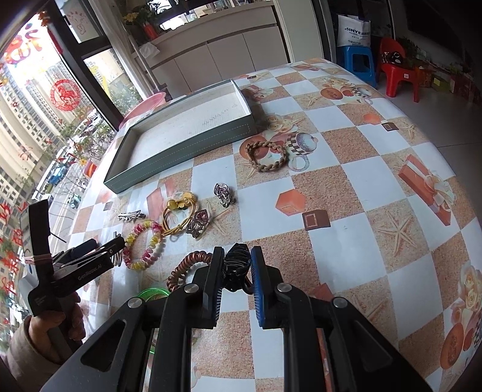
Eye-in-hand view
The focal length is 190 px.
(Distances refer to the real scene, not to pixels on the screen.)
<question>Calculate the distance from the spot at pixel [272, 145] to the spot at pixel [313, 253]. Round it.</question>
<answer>15 cm</answer>
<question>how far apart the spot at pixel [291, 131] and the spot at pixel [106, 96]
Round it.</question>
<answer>135 cm</answer>
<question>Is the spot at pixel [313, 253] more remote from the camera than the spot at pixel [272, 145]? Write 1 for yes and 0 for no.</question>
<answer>0</answer>
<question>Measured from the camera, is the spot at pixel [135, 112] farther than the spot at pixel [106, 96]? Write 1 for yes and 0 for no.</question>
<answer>1</answer>
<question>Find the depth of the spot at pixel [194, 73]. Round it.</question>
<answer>127 cm</answer>
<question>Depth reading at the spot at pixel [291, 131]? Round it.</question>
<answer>25 cm</answer>
